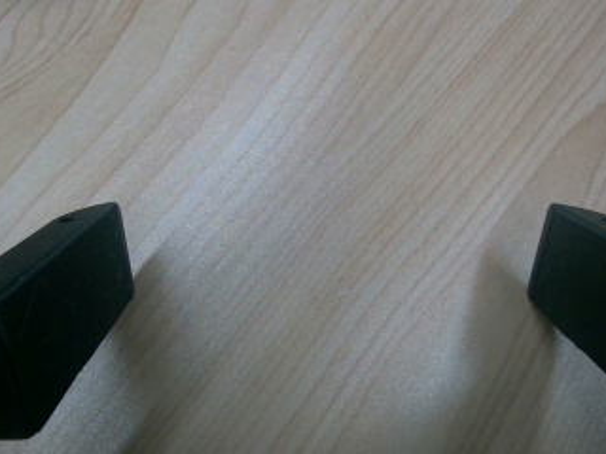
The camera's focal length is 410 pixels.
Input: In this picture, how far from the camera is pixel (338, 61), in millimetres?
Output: 122
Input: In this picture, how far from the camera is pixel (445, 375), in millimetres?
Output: 89
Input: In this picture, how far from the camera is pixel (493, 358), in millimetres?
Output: 90
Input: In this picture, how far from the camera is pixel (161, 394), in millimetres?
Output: 87
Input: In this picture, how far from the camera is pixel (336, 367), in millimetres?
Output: 89
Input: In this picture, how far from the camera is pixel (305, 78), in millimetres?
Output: 120
